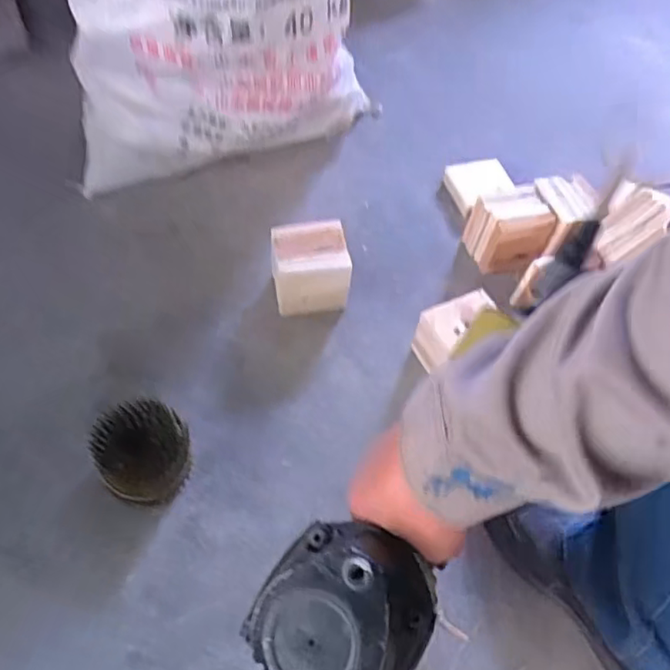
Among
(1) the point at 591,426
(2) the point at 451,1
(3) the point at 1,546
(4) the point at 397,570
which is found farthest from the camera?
(2) the point at 451,1

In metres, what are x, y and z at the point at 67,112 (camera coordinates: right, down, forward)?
(-0.441, -0.366, 1.015)

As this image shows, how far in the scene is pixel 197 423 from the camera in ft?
2.382

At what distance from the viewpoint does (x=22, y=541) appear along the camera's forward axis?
2.100ft

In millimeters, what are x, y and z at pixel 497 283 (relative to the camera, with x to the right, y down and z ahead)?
(234, -74, 887)

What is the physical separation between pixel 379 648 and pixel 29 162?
1.037m

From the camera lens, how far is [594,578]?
1.839 feet

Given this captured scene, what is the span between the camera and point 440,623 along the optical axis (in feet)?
2.035

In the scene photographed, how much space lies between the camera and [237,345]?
78.3 centimetres

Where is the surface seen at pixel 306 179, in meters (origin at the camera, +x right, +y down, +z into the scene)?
(-0.043, -0.233, 0.925)

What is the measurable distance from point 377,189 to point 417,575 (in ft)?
2.196

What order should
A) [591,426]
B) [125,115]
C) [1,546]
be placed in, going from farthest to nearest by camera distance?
[125,115] > [1,546] > [591,426]

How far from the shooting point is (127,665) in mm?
588

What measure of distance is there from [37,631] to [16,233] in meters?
0.537

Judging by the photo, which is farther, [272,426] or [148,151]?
[148,151]

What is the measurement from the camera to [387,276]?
863mm

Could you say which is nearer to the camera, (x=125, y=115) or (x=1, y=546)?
(x=1, y=546)

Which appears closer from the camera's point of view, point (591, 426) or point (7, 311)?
point (591, 426)

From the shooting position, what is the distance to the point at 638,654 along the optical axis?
513 mm

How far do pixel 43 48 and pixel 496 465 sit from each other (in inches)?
39.37

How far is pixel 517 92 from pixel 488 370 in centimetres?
106.6

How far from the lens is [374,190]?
94.8 cm

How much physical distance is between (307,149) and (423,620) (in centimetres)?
74.0
